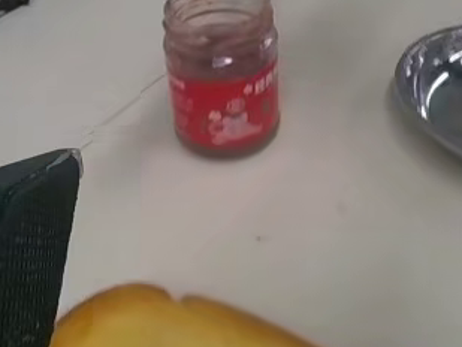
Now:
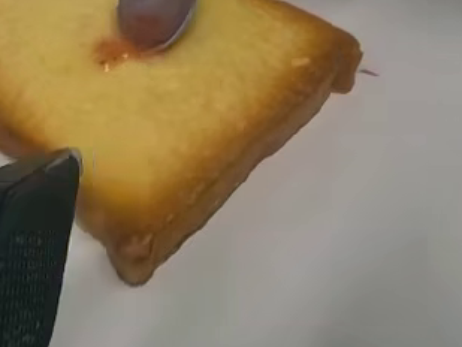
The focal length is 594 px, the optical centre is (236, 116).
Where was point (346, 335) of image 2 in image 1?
out of view
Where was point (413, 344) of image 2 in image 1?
out of view
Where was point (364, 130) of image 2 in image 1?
out of view
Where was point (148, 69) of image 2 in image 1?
out of view
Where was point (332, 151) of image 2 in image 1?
out of view
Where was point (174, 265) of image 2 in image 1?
out of view
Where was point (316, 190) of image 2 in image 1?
out of view
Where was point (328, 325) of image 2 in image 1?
out of view
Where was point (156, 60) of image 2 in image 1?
out of view
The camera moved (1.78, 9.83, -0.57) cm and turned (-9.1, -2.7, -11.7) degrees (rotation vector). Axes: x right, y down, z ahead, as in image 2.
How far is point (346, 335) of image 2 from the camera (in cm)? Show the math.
Match in image 1: out of view, so can't triangulate
Depth by eye ≈ 14.9 cm
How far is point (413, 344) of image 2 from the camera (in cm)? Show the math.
Match in image 1: out of view, so can't triangulate
Depth by eye ≈ 14.6 cm
